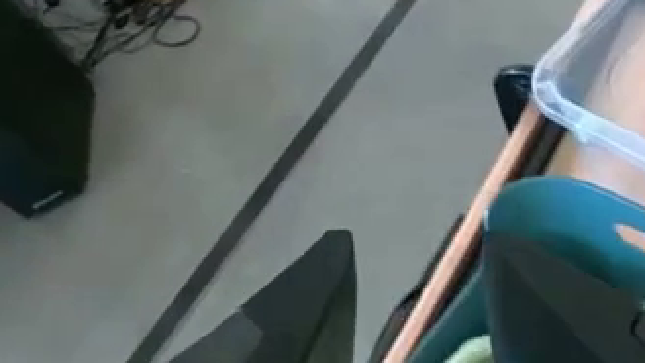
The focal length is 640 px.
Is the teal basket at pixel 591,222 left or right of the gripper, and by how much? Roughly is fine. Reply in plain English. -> That's 126 mm to the right.
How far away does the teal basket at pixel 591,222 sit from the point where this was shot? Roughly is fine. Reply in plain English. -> About 381 mm.
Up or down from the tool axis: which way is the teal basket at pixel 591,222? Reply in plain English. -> Move the gripper down.
